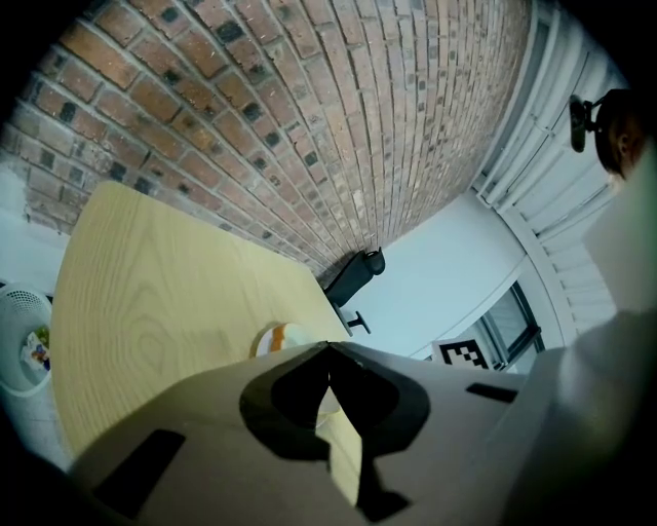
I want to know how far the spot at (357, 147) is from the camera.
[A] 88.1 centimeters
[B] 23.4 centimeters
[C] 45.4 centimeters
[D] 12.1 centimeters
[C] 45.4 centimeters
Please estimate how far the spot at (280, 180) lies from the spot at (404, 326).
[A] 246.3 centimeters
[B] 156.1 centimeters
[B] 156.1 centimeters
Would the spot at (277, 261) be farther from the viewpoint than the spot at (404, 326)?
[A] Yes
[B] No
[B] No
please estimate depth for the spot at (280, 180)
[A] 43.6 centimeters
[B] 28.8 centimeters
[A] 43.6 centimeters
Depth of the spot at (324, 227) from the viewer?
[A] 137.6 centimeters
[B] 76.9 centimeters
[B] 76.9 centimeters
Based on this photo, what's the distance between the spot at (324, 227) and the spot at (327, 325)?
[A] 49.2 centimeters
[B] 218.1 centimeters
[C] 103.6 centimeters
[A] 49.2 centimeters
